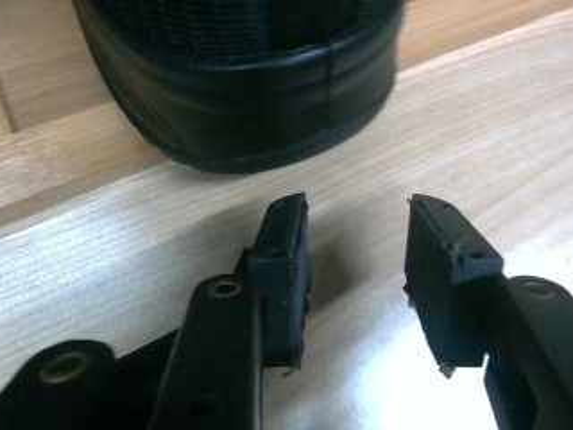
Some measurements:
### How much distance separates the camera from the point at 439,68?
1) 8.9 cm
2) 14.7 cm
2

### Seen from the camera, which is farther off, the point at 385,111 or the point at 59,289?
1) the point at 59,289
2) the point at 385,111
2

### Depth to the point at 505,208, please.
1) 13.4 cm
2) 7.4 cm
1

